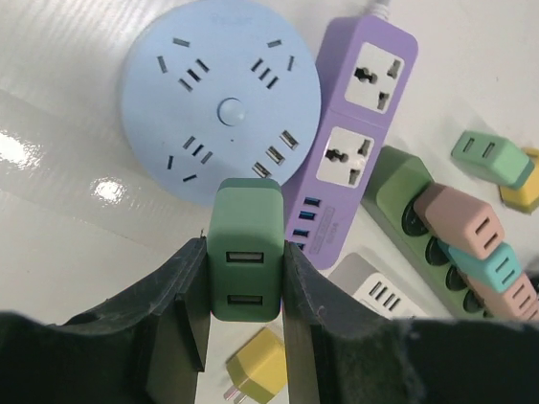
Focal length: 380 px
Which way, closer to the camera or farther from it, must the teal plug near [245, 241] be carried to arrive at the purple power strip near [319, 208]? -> Farther
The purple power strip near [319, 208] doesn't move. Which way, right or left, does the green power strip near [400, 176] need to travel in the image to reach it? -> Left
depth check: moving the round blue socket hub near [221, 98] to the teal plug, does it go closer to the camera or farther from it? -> Closer
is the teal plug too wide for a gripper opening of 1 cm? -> Yep
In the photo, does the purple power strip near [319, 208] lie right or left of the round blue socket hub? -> Right
